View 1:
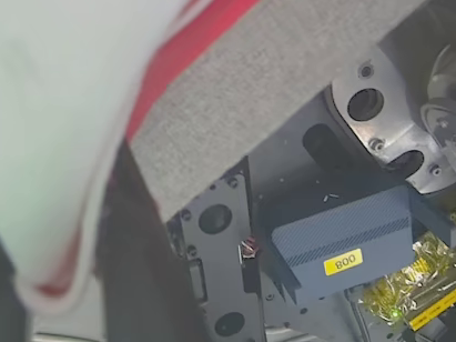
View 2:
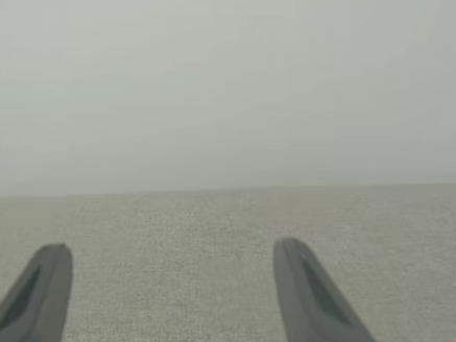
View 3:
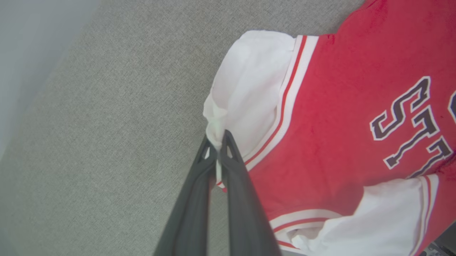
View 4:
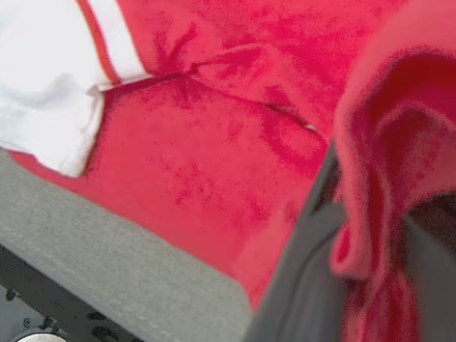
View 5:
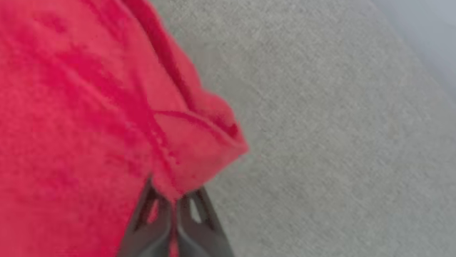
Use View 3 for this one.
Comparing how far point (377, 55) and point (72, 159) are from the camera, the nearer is point (377, 55).
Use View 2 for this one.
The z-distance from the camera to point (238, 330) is 11in.
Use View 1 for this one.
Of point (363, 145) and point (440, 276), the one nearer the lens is point (363, 145).
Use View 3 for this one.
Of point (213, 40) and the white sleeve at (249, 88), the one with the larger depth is point (213, 40).
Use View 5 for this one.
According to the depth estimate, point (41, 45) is 6in from the camera.
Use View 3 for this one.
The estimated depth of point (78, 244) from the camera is 9in.
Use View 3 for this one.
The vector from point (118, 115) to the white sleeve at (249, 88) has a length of 6in.
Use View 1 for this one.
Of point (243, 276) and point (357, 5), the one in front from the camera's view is point (357, 5).
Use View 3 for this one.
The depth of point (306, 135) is 7in.
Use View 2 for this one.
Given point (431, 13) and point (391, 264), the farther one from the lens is point (431, 13).
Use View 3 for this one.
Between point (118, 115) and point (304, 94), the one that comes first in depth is point (304, 94).
